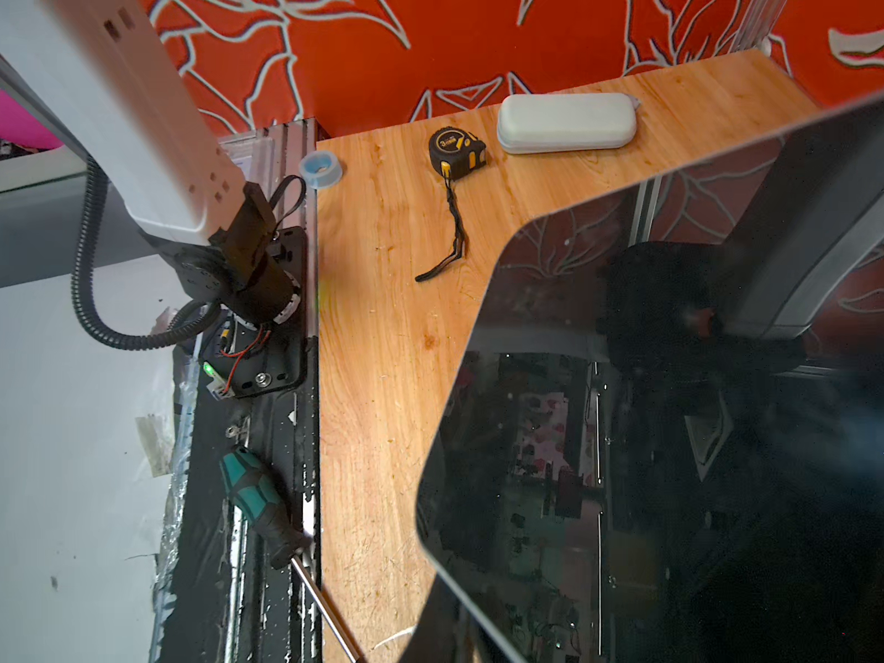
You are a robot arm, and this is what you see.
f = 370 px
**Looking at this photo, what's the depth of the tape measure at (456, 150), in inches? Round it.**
19 in

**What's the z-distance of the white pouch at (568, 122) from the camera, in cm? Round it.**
48 cm

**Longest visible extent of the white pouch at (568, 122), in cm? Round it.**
18 cm

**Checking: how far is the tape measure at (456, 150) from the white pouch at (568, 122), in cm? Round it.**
15 cm

